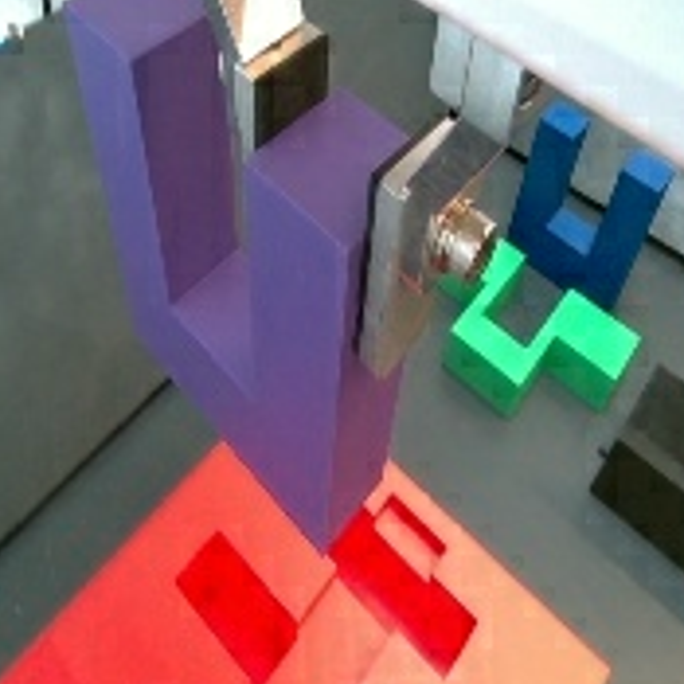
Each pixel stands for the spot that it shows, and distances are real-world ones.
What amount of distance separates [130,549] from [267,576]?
7.8cm

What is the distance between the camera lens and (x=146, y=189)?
0.605 feet

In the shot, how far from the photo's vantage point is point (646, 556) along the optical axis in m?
0.423

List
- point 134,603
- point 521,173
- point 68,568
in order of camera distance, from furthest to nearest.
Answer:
point 521,173 > point 68,568 > point 134,603

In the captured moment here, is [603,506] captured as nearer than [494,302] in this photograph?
Yes

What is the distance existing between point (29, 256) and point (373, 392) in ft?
1.031

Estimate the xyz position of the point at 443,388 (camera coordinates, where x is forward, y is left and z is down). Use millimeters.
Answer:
(485, -78, 28)

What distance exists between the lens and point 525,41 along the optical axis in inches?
2.96

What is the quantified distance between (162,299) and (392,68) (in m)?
0.464

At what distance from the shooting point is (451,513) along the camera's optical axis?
0.426 m

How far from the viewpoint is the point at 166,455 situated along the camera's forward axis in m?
0.430

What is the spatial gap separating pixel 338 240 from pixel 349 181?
0.015 m

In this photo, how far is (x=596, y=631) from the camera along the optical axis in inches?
15.41

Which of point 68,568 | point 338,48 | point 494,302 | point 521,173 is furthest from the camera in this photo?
point 521,173

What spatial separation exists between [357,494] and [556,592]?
0.831 feet

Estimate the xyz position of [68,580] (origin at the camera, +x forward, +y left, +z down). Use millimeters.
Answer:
(374, 176, 115)

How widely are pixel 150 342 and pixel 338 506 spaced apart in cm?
9.8

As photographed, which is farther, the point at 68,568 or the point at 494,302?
the point at 494,302

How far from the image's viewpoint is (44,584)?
14.58 inches

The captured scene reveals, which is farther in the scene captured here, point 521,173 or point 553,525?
point 521,173

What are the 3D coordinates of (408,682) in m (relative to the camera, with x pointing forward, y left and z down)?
(0.309, -0.034, 0.131)

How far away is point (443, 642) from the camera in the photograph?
36.4 centimetres

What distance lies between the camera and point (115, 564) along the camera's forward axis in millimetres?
325
